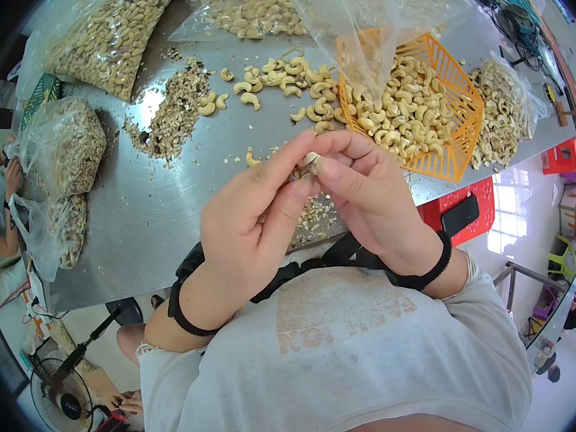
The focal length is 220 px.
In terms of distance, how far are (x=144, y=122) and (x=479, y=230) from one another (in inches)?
37.07

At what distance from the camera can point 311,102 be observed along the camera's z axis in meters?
0.282

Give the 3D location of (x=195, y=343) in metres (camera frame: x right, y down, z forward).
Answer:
(-0.105, 0.141, 0.203)

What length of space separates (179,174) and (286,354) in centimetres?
27.3

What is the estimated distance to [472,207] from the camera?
0.514 m

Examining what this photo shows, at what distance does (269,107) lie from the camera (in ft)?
0.936

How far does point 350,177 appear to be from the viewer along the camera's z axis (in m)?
0.128

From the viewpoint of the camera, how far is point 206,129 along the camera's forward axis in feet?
0.944

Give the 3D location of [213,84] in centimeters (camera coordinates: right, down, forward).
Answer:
(-11.5, -19.8, 28.0)

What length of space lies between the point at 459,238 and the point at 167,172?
772 millimetres

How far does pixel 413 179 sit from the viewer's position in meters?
0.294

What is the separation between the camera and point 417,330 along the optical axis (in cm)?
13.0

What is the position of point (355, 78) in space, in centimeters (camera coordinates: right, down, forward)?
(9.2, -19.6, 26.1)

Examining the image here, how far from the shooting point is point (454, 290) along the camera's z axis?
0.198m

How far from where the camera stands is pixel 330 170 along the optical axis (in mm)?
123

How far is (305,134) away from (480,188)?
0.743 metres

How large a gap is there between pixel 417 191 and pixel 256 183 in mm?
280

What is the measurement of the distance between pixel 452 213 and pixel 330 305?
1.822 feet
